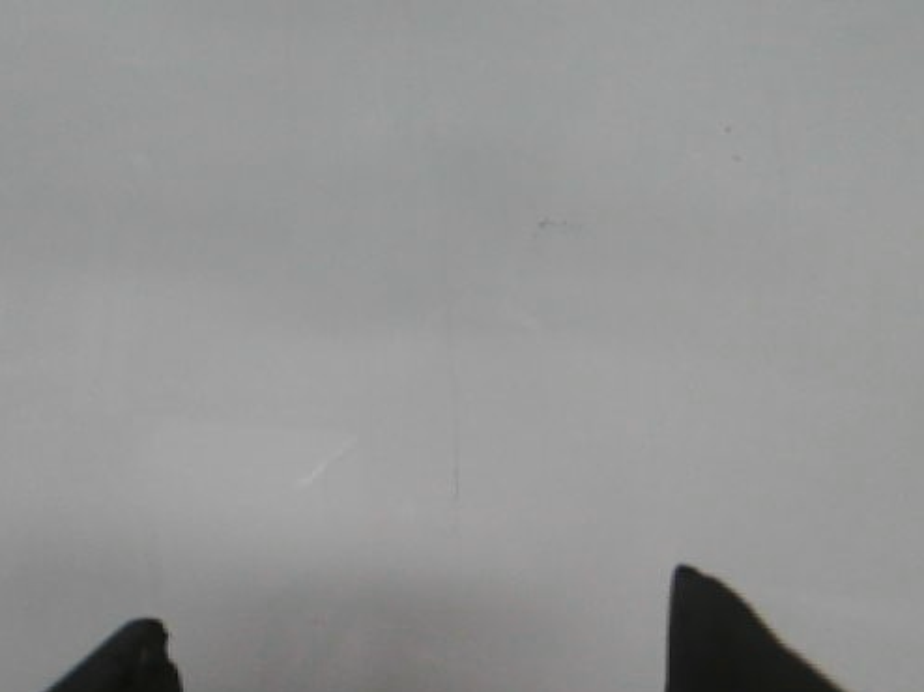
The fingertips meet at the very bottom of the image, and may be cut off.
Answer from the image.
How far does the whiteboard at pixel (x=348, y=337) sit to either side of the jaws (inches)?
That's 1.0 in left.
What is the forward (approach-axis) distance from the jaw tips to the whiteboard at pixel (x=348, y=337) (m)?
0.188 m forward.
